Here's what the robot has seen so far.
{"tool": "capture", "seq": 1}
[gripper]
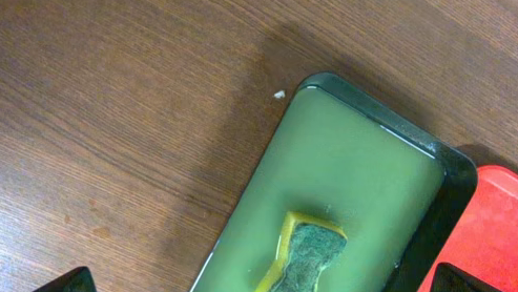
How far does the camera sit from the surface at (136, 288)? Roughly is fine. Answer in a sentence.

That's 0.30 m.

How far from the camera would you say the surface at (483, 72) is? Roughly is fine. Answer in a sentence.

That's 0.34 m.

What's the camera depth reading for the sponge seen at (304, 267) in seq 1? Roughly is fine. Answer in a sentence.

It's roughly 0.29 m from the lens.

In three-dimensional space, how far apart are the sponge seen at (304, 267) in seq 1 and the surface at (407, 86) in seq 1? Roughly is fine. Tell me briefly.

Around 0.20 m.

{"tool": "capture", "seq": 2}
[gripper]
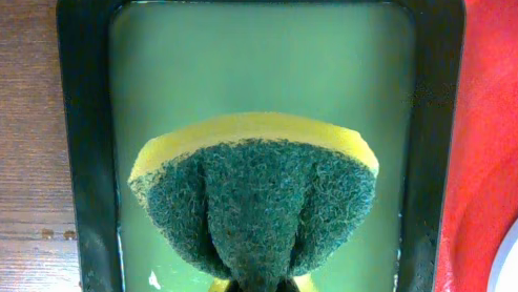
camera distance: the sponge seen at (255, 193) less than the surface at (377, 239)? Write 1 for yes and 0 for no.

1

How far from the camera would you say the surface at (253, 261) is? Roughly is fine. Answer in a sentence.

It's 0.07 m away.

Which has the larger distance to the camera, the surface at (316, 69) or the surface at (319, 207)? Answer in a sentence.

The more distant is the surface at (316, 69).

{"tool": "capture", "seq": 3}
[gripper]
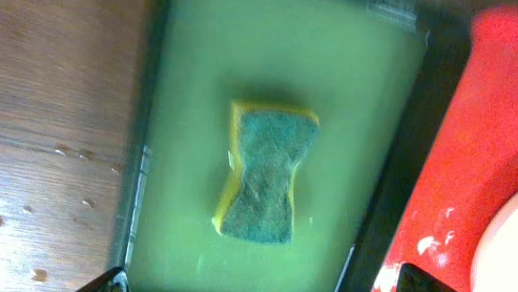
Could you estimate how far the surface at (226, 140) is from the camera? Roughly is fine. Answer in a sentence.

Its depth is about 0.24 m.

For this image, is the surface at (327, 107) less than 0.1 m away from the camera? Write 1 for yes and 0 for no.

0

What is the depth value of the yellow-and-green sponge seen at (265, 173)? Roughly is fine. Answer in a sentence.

I'd say 0.22 m.

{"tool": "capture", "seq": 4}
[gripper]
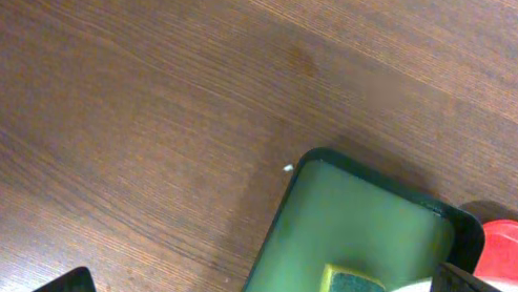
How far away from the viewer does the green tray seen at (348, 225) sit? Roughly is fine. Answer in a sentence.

I'd say 0.34 m.

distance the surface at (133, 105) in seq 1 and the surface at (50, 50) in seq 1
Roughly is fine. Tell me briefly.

roughly 0.08 m

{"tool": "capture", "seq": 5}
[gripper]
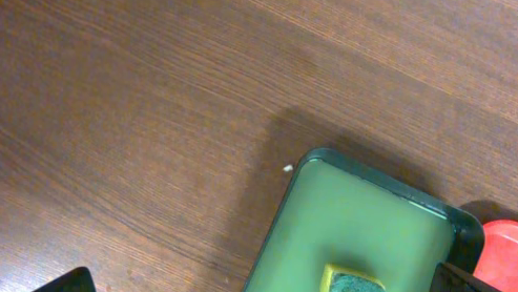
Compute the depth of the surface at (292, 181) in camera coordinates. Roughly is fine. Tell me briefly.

0.33 m from the camera.

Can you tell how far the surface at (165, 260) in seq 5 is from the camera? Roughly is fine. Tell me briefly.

Around 0.34 m.

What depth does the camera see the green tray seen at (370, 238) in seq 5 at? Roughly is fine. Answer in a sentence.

It's 0.34 m away.

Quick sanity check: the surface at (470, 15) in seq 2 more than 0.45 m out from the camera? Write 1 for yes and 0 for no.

0

